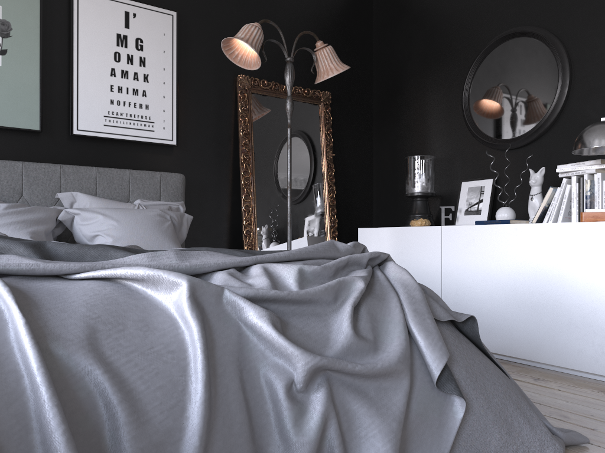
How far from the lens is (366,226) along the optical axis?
17.4 ft

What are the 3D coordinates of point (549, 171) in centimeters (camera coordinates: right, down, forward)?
(179, -47, 379)

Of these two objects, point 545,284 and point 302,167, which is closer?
point 545,284

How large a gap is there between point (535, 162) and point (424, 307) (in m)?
2.61

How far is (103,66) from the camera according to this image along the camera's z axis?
382cm

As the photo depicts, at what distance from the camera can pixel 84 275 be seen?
58.4 inches

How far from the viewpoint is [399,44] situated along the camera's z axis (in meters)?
5.05

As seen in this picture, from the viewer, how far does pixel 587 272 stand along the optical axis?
2918mm

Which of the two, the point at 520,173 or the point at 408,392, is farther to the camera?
the point at 520,173

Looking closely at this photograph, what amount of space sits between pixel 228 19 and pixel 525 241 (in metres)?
3.00

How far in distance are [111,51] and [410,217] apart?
2.72 m

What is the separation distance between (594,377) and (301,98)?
10.6 feet

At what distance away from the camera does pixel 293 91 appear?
4752 mm

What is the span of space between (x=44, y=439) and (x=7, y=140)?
3.07 m

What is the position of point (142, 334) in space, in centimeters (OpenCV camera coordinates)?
(-41, 25, 132)

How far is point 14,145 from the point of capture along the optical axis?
3539mm

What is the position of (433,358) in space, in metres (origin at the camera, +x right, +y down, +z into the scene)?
(0.41, 0.38, 1.64)

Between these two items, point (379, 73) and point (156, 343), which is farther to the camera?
point (379, 73)

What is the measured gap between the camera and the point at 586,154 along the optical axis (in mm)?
3118

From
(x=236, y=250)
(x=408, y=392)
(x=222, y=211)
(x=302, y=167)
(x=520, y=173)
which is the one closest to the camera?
(x=408, y=392)

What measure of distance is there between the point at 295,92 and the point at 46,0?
6.84 ft

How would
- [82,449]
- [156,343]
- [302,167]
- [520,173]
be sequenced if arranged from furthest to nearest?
[302,167] → [520,173] → [156,343] → [82,449]

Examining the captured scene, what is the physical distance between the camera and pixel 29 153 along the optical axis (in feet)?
11.8
